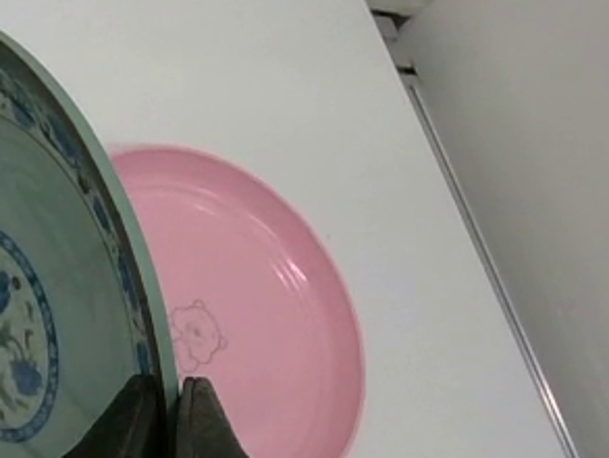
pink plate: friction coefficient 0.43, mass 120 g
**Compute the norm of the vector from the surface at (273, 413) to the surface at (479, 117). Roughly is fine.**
It comes to 0.38 meters.

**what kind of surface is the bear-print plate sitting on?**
It's on a plain white, flat surface.

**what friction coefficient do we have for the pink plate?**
0.43 for the pink plate

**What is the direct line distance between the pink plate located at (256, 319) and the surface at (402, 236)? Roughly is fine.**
Best guess: 0.17 meters.

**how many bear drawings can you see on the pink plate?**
There is one bear drawing visible.

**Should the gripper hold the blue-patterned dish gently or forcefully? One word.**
Gently

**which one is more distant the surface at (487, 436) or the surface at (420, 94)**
The surface at (420, 94), by depth.

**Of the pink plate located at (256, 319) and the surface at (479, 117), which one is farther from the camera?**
The more distant is the surface at (479, 117).

